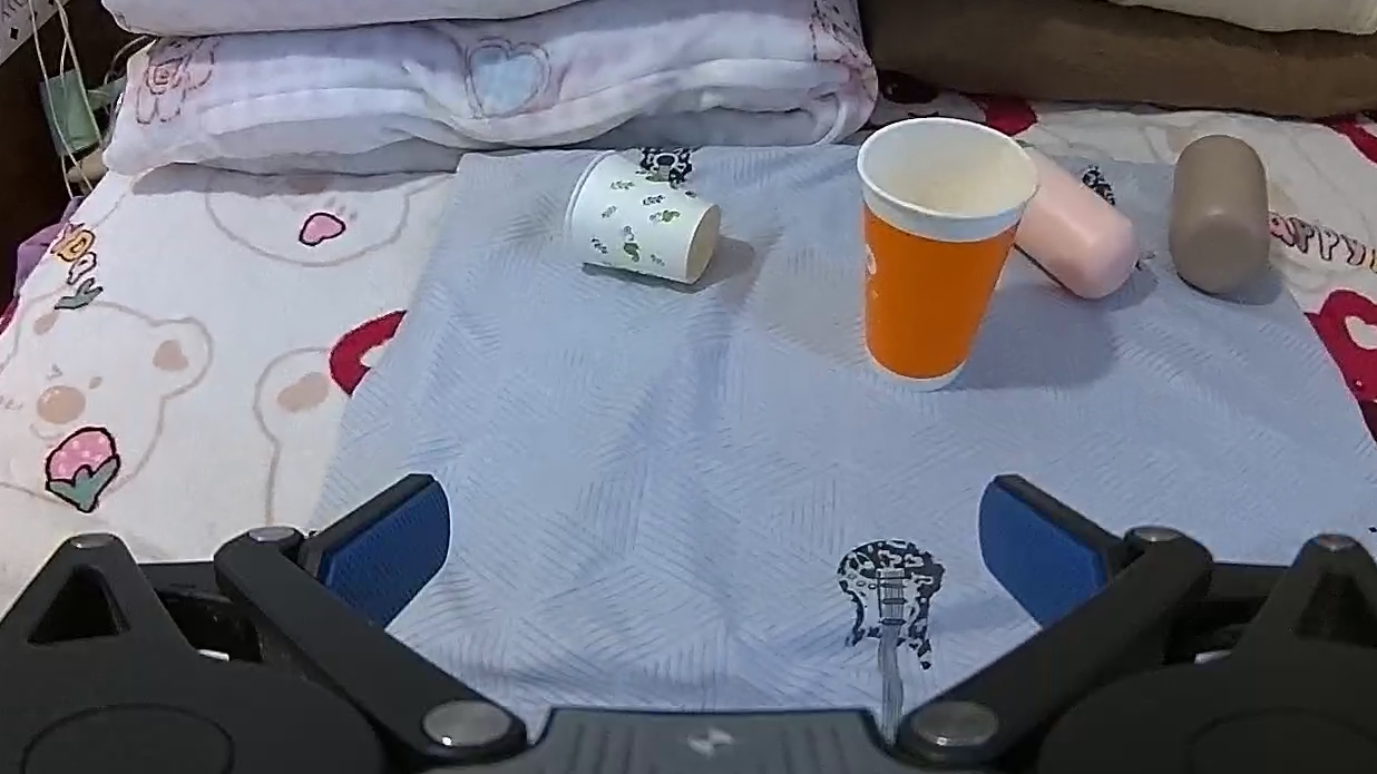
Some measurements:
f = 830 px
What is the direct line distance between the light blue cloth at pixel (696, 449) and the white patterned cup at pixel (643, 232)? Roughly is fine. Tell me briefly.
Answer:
~14 centimetres
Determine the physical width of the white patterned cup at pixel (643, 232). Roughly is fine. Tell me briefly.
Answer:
6 centimetres
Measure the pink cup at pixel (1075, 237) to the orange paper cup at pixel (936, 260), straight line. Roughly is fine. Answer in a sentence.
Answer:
It comes to 16 centimetres.
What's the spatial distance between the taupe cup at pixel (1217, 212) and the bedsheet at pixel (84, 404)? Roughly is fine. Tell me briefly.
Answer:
roughly 77 centimetres
